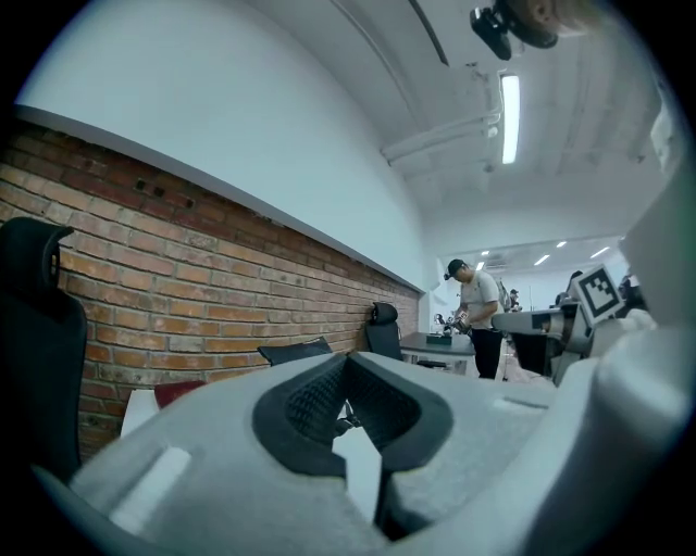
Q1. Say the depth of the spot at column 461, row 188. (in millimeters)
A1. 2490 millimeters

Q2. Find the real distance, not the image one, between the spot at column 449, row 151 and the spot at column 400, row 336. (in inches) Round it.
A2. 97 inches

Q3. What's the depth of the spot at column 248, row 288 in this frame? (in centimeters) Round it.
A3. 58 centimeters

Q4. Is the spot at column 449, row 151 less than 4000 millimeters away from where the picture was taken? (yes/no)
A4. yes

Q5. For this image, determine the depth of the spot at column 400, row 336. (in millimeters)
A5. 1759 millimeters

